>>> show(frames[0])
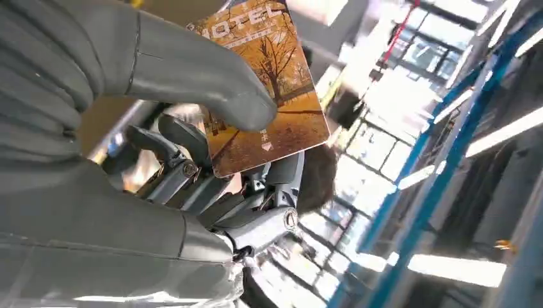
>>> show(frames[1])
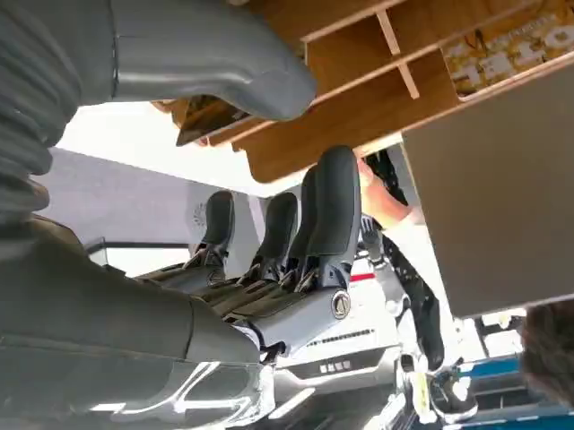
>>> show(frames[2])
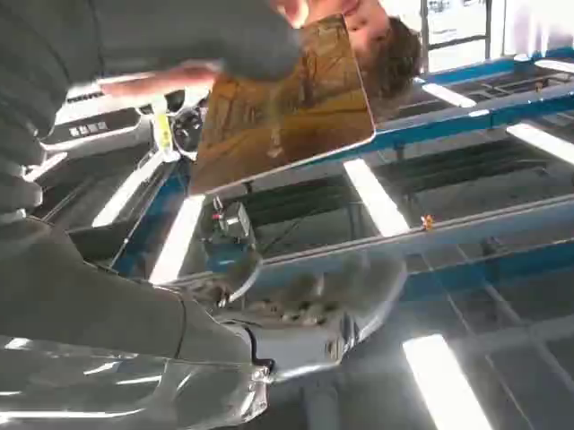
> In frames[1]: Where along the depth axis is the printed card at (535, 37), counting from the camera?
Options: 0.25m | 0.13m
0.13m
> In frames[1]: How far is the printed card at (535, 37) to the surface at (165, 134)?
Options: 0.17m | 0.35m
0.35m
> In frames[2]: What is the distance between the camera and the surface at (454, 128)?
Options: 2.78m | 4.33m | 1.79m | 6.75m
4.33m
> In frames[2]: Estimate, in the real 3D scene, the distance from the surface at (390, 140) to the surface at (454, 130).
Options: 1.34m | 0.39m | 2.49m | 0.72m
0.72m
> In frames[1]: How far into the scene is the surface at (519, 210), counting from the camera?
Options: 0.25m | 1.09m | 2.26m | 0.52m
0.25m
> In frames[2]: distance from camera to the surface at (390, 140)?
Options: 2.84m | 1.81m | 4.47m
4.47m
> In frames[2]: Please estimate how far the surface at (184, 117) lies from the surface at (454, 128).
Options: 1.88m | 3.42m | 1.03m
3.42m
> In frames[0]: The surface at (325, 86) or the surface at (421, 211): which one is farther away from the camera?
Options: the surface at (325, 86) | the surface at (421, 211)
the surface at (421, 211)
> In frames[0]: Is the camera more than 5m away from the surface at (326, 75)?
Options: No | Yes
No
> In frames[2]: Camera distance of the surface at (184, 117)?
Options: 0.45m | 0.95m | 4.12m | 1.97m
1.97m
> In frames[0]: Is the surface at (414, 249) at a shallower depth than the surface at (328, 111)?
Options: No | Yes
No
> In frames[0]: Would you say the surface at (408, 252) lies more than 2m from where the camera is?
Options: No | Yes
Yes
